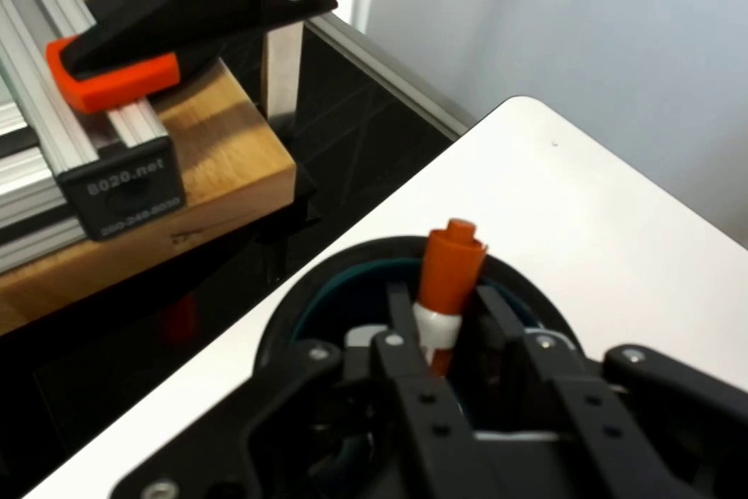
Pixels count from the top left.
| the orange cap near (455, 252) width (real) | 2 centimeters |
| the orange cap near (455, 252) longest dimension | 3 centimeters |
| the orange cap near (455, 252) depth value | 16 centimeters |
